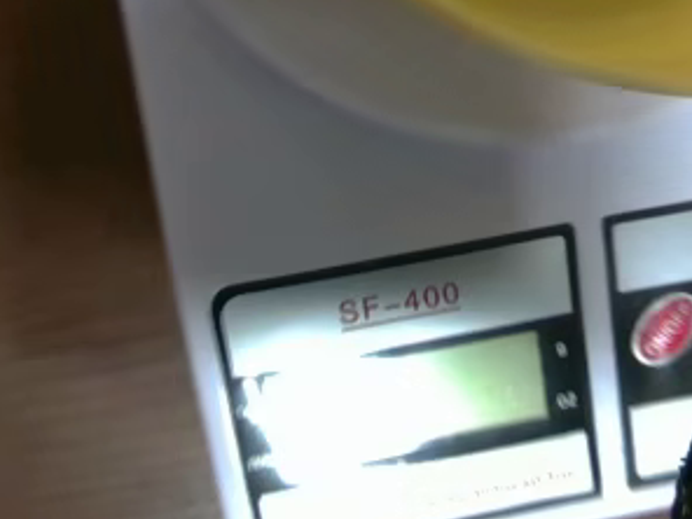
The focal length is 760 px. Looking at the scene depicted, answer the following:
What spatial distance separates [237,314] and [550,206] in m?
0.060

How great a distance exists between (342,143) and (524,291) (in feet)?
0.143

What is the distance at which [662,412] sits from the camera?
0.151m

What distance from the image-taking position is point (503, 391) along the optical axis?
14.6cm

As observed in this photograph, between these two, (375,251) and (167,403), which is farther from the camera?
(167,403)

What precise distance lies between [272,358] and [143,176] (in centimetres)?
4.7

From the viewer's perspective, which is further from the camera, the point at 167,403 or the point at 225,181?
the point at 167,403

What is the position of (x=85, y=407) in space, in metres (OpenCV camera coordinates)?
(-0.054, 0.031, 0.159)

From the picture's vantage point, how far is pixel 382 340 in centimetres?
14.2

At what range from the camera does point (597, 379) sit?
14.8 cm

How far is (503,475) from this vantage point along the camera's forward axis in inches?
5.92

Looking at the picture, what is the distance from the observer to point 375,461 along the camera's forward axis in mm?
147

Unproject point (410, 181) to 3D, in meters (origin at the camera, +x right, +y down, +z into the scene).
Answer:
(0.011, -0.014, 0.136)

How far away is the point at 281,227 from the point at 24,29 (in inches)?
2.72

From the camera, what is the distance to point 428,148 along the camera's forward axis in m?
0.135

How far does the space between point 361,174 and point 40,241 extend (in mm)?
69

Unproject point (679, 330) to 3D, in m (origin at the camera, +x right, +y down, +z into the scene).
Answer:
(0.064, 0.013, 0.147)

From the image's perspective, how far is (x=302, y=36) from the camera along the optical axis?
122 millimetres

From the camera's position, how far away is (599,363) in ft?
0.483
